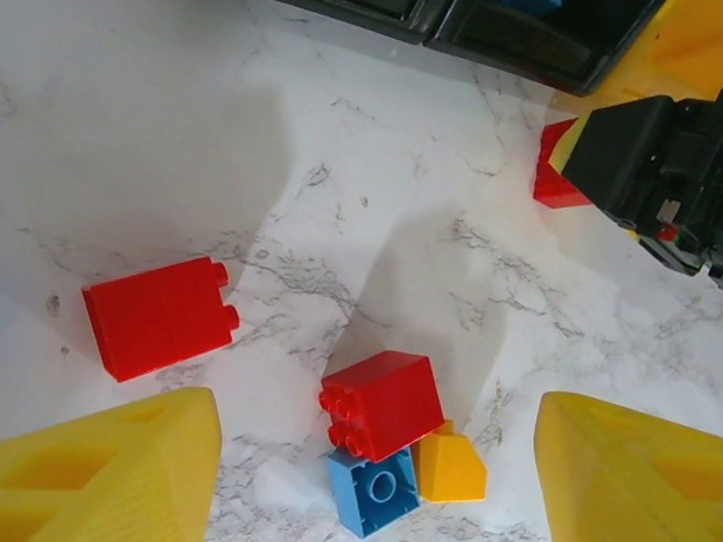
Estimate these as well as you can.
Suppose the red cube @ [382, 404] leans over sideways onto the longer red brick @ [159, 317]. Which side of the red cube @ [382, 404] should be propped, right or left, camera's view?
left
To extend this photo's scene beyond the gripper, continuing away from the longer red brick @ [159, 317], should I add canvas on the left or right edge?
right
